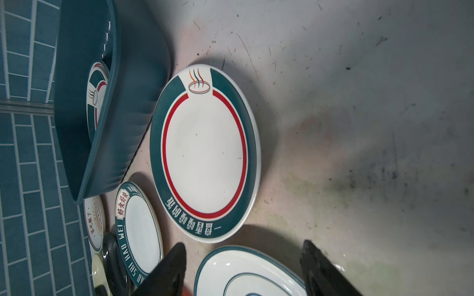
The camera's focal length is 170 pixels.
Would you say the lettered plate located at (97, 80) is left or right of the gripper?
Answer: left
Please estimate how far the lettered plate located at (97, 80) lies ahead of the gripper tips along its pointing axis. Answer in centimeters. A rough figure will do.
Answer: 30 cm
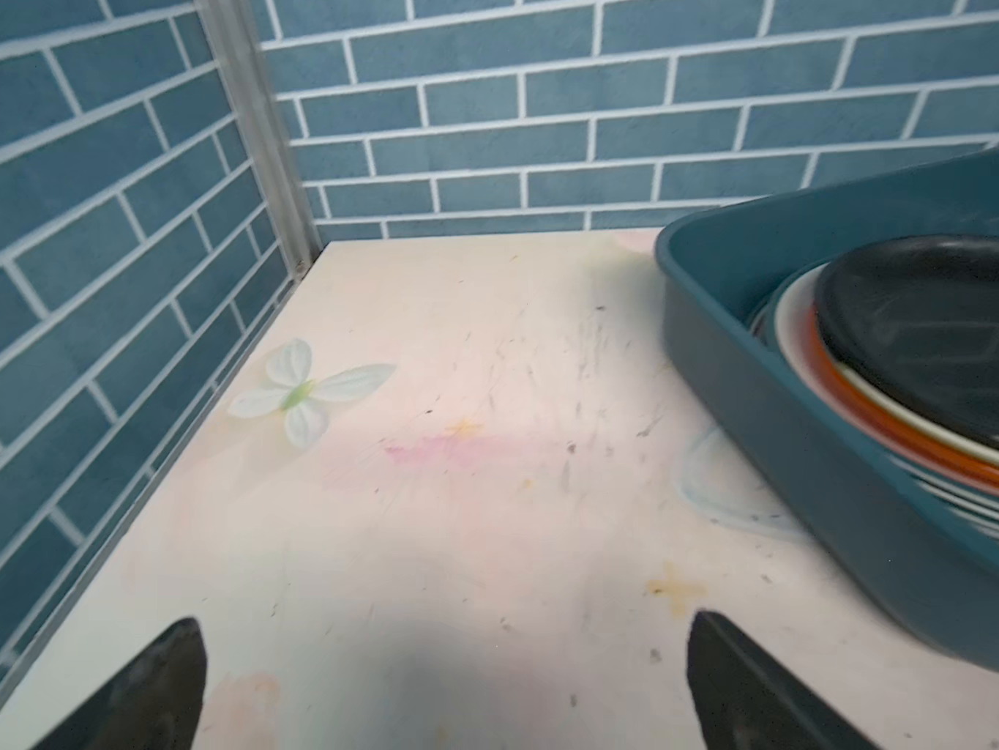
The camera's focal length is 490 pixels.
Would you say the teal plastic bin located at (977, 605) is left or right of the gripper?
Answer: right
Please estimate how far the teal plastic bin located at (977, 605) lies ahead of the gripper tips along its pointing axis. Answer in centimeters. A rough figure will do.
Answer: 4 cm
